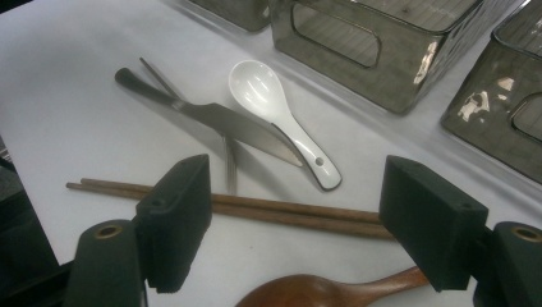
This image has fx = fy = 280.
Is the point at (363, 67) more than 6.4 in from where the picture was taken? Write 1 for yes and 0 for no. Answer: 1
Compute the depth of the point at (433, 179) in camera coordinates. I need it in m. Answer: The camera is 0.081 m from the point at (433, 179).
